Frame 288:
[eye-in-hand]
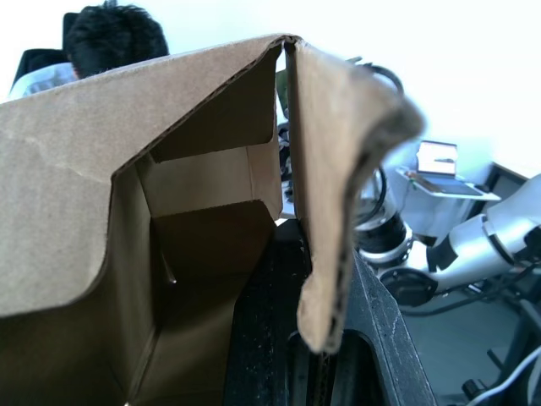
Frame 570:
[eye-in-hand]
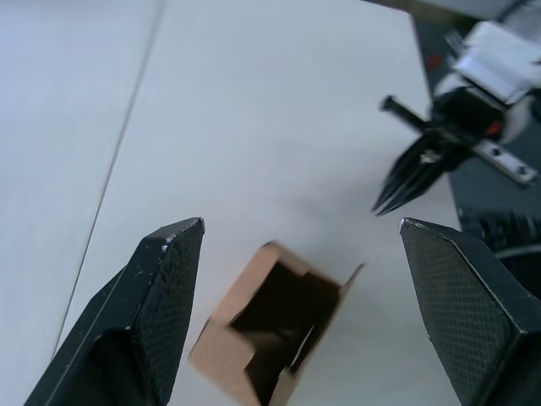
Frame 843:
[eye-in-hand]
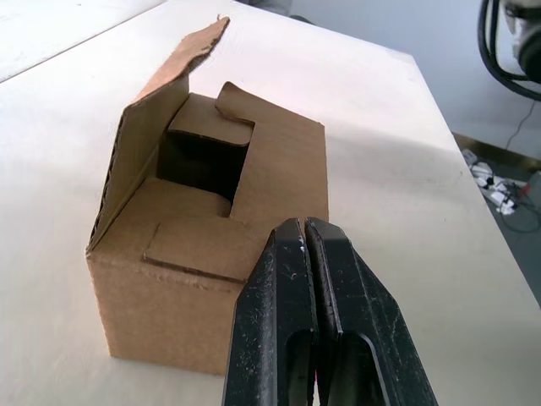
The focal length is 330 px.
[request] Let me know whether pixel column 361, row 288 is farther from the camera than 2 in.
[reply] Yes
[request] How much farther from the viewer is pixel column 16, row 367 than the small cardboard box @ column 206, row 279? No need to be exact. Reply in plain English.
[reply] Around 1 in deeper.
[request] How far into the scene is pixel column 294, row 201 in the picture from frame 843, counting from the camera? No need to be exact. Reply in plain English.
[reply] It's about 4 in away.
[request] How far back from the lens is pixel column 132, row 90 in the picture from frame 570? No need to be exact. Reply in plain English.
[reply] Approximately 15 in.
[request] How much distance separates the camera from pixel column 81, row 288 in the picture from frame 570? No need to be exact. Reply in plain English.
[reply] Looks like 11 in.
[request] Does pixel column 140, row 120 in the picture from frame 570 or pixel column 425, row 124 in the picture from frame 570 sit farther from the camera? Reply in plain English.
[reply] That would be pixel column 140, row 120 in the picture from frame 570.
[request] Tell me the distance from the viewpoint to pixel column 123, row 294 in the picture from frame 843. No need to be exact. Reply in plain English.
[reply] Maybe 4 in.
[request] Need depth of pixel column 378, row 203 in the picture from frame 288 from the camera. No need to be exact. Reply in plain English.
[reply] That's 14 in.
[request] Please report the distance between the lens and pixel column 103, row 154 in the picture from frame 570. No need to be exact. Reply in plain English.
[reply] The depth is 13 in.
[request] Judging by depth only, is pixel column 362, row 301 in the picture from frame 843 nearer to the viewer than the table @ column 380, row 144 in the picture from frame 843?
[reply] Yes
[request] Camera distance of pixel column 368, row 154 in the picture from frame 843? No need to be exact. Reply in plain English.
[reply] 11 in from the camera.
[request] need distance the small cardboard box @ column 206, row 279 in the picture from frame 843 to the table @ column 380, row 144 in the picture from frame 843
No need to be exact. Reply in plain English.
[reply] Close to 10 in.
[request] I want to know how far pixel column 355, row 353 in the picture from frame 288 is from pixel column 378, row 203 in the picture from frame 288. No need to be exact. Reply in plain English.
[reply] Best guess: 12 in.
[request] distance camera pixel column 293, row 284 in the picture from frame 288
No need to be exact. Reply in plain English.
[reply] 3 in or so.
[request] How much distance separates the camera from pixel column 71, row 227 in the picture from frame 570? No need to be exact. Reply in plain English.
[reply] Close to 11 in.
